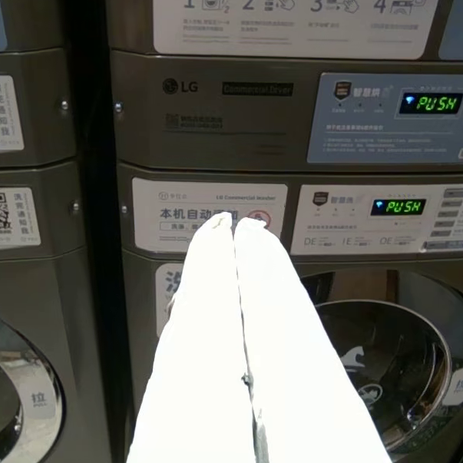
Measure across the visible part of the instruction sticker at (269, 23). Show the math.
Physical size ~ 28.3 cm
Edge pixels: (153, 23), (431, 23)
Size in the image = 431 - 153 = 278 px
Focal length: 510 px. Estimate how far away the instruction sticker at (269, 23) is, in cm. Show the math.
Distance = focal length * physical size / size in the image = 510 * 28.3 / 278 = 51.9 cm
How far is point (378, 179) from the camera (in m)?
0.617
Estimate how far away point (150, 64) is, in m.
0.535
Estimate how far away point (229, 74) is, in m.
0.539
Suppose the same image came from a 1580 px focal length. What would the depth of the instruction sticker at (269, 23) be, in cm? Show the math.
Distance = focal length * physical size / size in the image = 1580 * 28.3 / 278 = 160.8 cm
